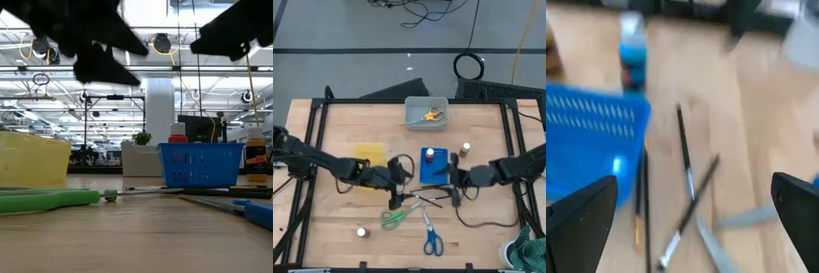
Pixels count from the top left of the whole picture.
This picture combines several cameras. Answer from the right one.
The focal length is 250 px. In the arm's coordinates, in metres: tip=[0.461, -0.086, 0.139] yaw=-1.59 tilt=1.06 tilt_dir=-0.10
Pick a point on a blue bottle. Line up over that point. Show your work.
Blue bottle: pixel (632, 55)
Going straight down, the gripper lands at: (660, 264)
Offset right in the image ≈ -0.047 m
Offset up in the image ≈ 0.200 m
Image right, in the arm's axes = (cos(yaw), sin(yaw)) = (cos(-1.59), sin(-1.59)) = (-0.019, -1.000)
Image up, in the arm's axes = (-sin(yaw), cos(yaw)) = (1.000, -0.019)
Move = offset right × image right + offset up × image up = -0.047 × (-0.019, -1.000) + 0.200 × (1.000, -0.019) = (0.201, 0.043) m
Goal = tip + move = (0.461, -0.086) + (0.201, 0.043) = (0.662, -0.043) m
Length of the move = √(0.201² + 0.043²) = 0.206 m
Lined up already (within 0.02 m)? 0.206 ≥ 0.02, so no
